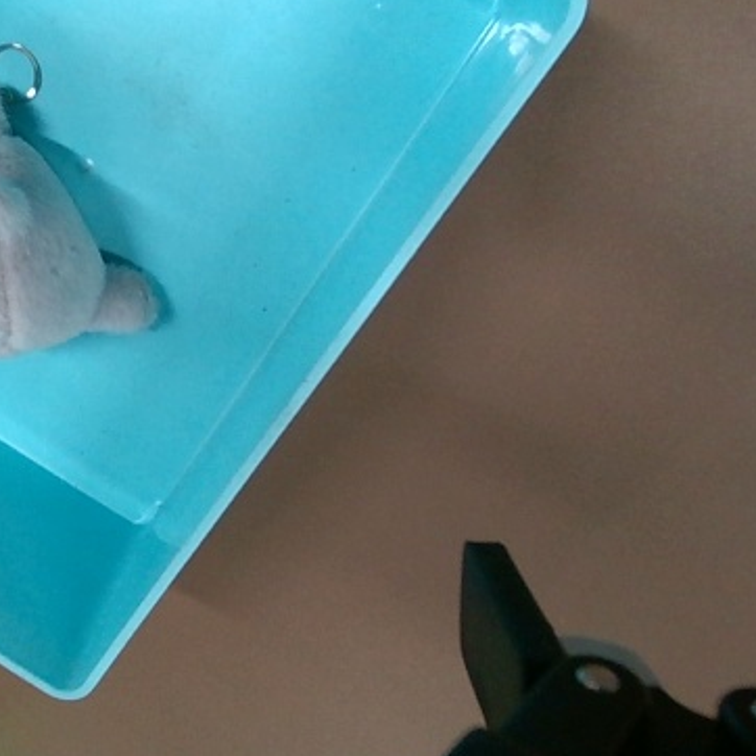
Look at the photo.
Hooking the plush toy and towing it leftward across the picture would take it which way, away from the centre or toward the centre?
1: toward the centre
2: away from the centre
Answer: 2
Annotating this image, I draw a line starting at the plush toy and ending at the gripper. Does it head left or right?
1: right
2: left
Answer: 1
